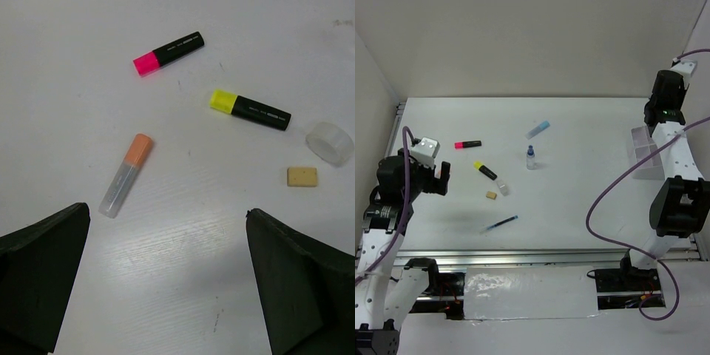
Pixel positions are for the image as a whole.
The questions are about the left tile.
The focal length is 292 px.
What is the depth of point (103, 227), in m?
0.383
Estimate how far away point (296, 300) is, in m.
0.087
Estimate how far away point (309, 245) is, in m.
0.092
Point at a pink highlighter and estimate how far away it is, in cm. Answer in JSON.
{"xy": [168, 53], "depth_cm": 41.2}
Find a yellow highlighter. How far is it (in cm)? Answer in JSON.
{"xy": [250, 109], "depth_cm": 37.2}
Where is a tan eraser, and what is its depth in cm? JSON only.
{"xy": [302, 176], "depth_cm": 34.7}
